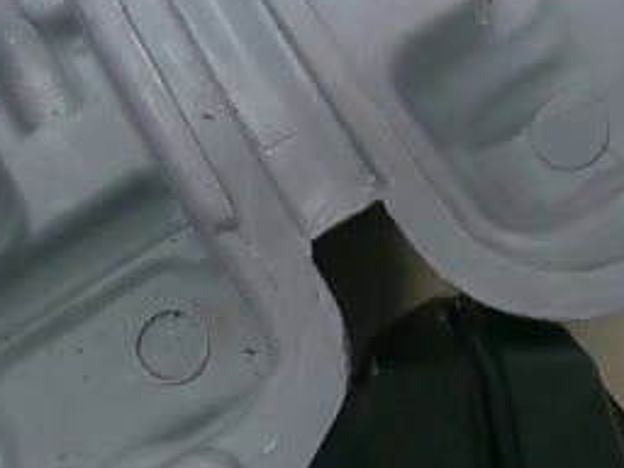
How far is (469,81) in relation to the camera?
93 mm

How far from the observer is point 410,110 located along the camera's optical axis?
89 mm

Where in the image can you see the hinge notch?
(344,242)

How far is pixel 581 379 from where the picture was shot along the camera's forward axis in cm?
7.4

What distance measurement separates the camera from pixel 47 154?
3.81 inches

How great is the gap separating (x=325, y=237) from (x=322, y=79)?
16 mm

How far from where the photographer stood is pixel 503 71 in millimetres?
93

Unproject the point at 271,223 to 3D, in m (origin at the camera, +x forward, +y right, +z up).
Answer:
(0.087, -0.004, 0.001)

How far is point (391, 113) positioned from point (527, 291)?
2.1 centimetres

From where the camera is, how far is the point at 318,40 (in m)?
0.09

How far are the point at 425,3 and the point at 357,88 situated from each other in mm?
11

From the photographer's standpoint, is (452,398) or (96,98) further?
(96,98)

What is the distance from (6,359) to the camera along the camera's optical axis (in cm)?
10.1

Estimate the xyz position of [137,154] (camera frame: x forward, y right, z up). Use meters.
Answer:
(0.095, -0.017, 0.008)

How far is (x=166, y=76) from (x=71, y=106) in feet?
0.04

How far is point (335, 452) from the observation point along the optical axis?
0.236 feet
